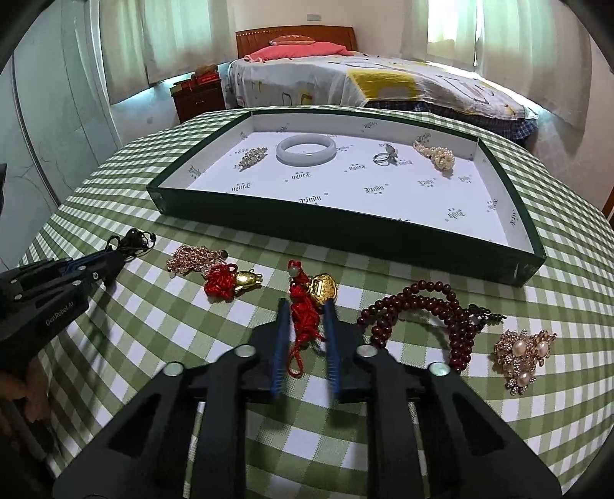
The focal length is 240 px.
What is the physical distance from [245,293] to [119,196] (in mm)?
271

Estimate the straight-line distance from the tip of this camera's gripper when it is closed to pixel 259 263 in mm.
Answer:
50

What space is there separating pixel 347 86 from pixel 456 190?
42.4cm

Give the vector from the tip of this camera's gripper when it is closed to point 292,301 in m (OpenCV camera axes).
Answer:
(-0.009, -0.006, 0.002)

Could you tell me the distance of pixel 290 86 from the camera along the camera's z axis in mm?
719

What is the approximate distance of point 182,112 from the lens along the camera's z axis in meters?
1.638

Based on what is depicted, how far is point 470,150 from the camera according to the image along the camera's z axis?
23.6 cm

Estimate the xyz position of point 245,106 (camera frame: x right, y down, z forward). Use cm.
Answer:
(-45.4, -104.4, 149.1)

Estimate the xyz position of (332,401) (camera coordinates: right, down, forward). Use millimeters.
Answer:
(13, 74, 96)

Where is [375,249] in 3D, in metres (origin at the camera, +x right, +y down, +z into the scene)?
(0.044, 0.001, 0.147)

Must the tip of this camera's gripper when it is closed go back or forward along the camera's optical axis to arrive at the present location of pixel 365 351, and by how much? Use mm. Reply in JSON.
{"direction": "back", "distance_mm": 54}

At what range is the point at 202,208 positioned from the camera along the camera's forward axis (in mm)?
173

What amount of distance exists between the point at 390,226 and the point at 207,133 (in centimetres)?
37.7

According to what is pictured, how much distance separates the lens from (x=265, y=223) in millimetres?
164

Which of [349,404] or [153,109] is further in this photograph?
[153,109]

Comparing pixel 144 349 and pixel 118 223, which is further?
pixel 118 223

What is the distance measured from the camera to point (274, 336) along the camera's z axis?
0.087 meters

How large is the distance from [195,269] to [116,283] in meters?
0.083

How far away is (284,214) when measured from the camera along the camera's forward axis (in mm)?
148

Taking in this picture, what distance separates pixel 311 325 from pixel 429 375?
0.066 meters

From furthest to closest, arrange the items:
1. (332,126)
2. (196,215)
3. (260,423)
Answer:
(332,126)
(196,215)
(260,423)

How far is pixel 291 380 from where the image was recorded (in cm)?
10.5

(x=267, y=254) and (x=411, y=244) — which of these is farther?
(x=267, y=254)

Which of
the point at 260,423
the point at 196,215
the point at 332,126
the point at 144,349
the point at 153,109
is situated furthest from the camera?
the point at 153,109

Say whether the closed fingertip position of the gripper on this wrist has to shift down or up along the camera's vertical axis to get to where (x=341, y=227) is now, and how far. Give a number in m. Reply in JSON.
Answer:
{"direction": "up", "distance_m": 0.049}

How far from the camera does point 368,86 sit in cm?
47.3

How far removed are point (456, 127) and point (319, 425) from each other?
1.807 feet
